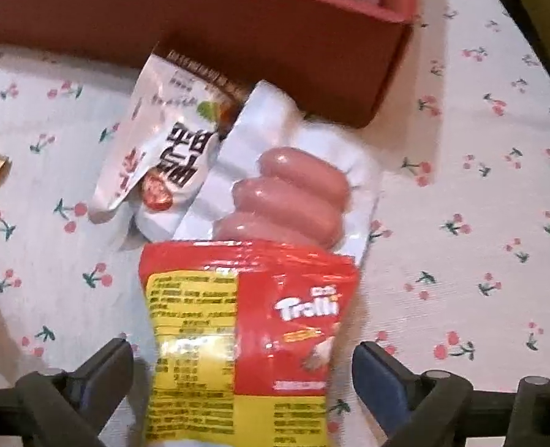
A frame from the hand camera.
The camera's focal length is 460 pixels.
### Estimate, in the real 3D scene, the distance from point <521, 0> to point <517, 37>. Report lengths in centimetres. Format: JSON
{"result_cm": 8.1}

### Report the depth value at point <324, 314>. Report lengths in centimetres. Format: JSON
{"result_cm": 13.2}

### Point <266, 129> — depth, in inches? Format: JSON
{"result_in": 7.3}

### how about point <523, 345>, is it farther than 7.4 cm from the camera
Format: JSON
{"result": true}

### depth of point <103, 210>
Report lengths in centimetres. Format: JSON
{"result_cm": 16.2}

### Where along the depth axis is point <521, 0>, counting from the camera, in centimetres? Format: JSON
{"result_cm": 30.9}

